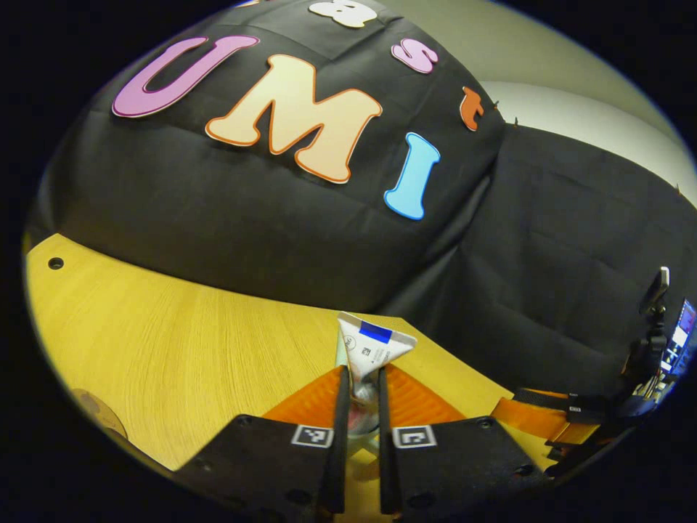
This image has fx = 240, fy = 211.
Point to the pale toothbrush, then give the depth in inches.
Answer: I don't see any pale toothbrush in this image.
